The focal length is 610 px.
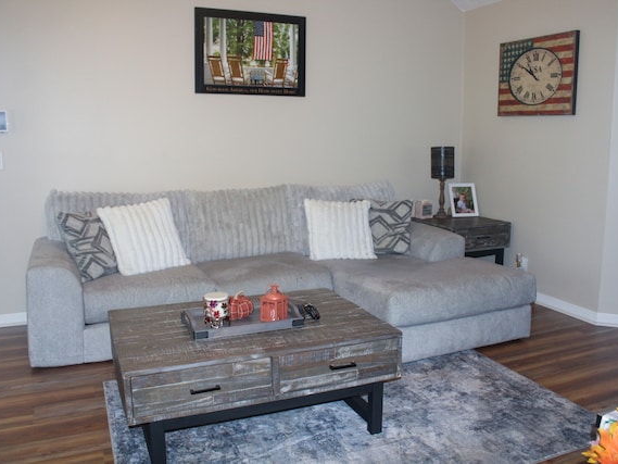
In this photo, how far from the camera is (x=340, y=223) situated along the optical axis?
13.6 feet

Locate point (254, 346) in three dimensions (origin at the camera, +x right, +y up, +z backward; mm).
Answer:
(-217, -457, -2438)

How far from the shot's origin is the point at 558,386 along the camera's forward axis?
3096 millimetres

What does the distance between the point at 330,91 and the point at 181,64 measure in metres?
1.15

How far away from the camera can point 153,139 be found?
4.24m

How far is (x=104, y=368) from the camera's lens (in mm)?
3301

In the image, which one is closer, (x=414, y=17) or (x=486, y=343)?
(x=486, y=343)

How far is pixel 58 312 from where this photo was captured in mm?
3197

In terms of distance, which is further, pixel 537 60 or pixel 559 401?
pixel 537 60

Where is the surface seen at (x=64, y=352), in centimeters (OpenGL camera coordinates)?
(-131, -65, -327)

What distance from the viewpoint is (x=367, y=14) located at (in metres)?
4.73

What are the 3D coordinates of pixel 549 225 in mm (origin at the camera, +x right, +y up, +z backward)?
(1753, 48, -4404)

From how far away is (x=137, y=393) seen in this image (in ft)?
7.24

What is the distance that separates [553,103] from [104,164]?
3136 mm

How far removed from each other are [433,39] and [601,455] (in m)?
4.37

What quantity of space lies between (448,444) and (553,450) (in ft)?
1.41

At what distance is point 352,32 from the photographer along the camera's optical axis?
4.70m

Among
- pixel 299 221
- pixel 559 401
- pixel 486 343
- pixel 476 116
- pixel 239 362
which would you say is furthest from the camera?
pixel 476 116

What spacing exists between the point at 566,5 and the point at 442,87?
3.93 feet

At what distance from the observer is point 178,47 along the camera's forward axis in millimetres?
4200

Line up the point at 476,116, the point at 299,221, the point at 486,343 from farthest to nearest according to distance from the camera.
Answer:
the point at 476,116 > the point at 299,221 > the point at 486,343

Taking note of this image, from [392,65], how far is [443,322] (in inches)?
92.5

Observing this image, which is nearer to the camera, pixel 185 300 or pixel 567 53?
pixel 185 300
